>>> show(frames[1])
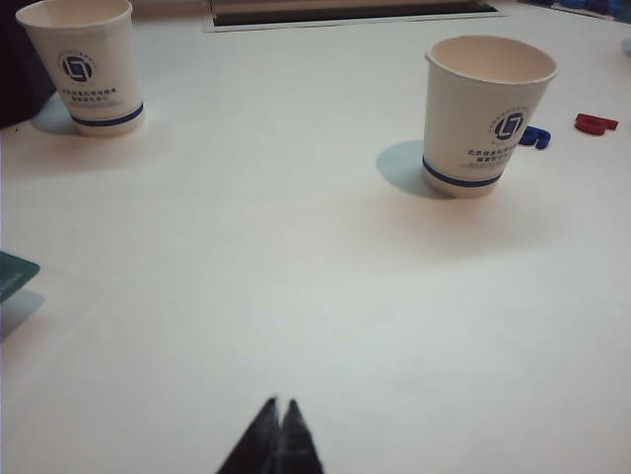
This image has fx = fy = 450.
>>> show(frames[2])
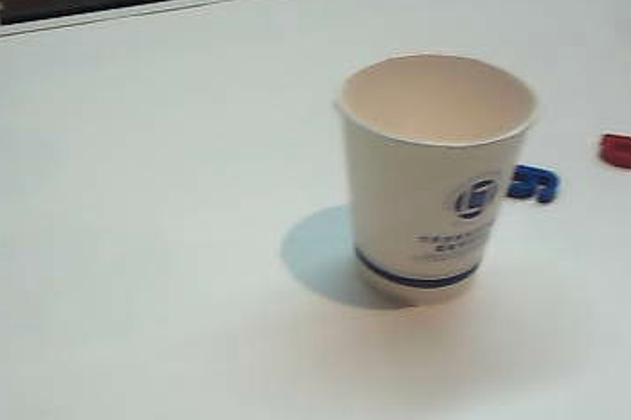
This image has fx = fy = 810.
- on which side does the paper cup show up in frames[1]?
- Right.
